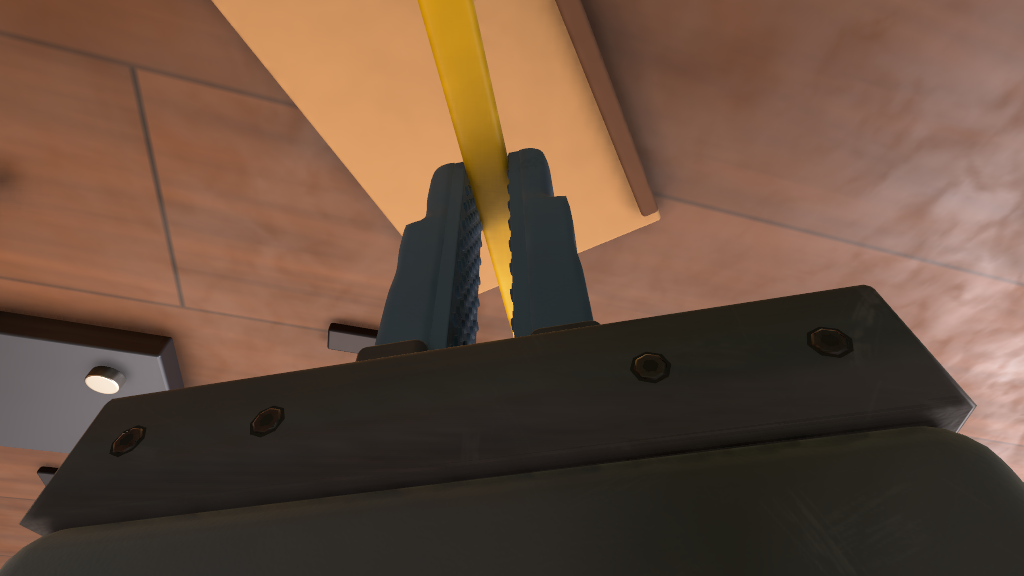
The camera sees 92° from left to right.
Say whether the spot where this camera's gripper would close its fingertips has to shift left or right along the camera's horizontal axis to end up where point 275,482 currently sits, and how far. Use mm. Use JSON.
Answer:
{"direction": "left", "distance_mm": 23}

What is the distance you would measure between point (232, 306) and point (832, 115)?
35.5cm

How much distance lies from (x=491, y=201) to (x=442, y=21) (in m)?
0.048

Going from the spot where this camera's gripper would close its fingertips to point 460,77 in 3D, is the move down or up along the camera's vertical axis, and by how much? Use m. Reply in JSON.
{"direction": "up", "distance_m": 0.021}

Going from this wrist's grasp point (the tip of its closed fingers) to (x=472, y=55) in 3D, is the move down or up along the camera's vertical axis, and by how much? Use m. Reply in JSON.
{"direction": "up", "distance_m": 0.024}

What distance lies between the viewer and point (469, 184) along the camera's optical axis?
14.2 cm

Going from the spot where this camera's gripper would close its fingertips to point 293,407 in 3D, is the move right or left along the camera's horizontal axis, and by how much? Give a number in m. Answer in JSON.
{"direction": "left", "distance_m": 0.024}

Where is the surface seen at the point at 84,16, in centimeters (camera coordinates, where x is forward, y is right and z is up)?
(20.6, -17.8, 11.3)

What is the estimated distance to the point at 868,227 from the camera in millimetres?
285

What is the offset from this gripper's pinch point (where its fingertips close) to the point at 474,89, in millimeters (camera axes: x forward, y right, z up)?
(-27, -4, 18)

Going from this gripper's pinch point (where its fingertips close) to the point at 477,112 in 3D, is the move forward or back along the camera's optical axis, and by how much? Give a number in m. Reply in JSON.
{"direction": "back", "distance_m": 0.023}

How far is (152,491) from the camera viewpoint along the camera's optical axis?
0.200 feet

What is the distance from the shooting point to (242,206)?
0.267 metres

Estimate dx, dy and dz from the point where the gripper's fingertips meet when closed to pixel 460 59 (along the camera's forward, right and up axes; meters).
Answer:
(-0.031, -0.007, 0.024)

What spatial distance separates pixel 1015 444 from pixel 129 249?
709 millimetres

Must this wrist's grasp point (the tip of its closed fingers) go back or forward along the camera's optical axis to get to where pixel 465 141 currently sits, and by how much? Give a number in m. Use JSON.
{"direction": "back", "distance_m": 0.018}

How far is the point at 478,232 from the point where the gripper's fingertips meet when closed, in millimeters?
18

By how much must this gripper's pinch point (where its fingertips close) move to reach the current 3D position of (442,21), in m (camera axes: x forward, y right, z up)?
(-0.037, -0.011, 0.030)

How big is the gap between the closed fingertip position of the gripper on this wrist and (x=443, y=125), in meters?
0.095

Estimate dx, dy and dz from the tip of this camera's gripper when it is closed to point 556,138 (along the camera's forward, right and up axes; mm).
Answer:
(86, 26, 40)
